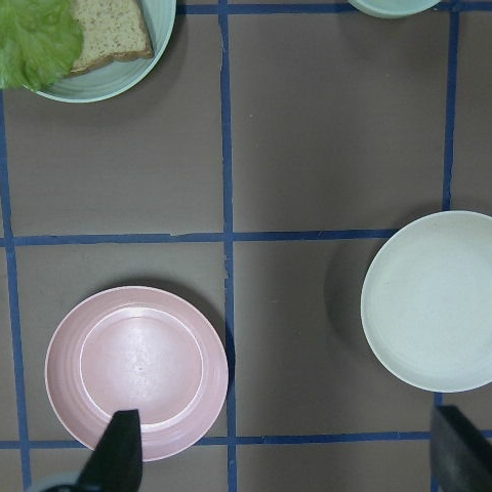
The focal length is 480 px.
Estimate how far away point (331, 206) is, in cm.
52.8
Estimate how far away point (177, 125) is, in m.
0.515
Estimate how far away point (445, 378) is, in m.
0.539
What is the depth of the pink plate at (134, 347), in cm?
53.5
